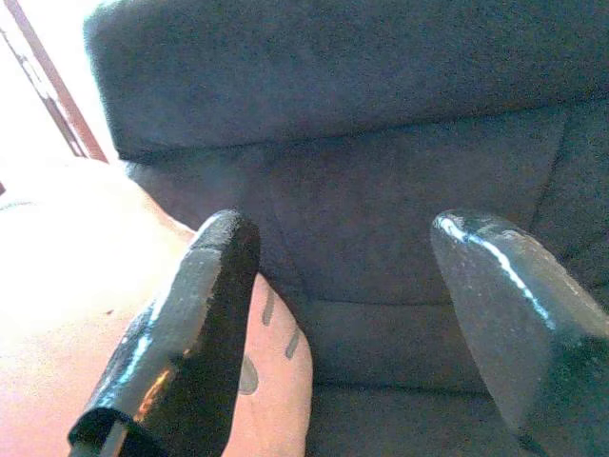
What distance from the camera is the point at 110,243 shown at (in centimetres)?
30.3

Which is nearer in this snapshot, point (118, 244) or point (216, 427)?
point (216, 427)

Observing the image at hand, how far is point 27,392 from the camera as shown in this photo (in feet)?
0.725

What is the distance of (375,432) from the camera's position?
433 mm

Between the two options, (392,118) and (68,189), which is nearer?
(68,189)

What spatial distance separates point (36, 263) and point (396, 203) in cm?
31.4

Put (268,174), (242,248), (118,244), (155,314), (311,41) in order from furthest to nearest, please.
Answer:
(268,174) → (311,41) → (118,244) → (242,248) → (155,314)

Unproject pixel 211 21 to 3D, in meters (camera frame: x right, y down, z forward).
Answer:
(-0.095, -0.208, 0.395)

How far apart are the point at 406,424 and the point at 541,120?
347 millimetres

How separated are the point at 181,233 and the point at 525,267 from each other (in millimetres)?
343

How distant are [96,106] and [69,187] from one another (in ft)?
0.862

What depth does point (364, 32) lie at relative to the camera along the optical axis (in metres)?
0.349

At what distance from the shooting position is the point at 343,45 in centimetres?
35.8

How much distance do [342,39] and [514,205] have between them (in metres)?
0.226

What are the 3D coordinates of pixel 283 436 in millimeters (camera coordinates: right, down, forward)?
(-20, 196, 356)

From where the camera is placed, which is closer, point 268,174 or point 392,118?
point 392,118

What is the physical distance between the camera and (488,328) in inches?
2.91

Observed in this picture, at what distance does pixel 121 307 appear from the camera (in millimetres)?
275

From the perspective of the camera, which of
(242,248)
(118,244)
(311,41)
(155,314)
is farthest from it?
(311,41)

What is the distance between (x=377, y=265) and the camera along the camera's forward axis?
417 millimetres

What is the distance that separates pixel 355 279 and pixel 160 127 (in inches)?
11.95

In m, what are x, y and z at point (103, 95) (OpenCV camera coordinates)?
(-0.263, -0.168, 0.502)

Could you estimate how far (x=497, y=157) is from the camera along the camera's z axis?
368 mm
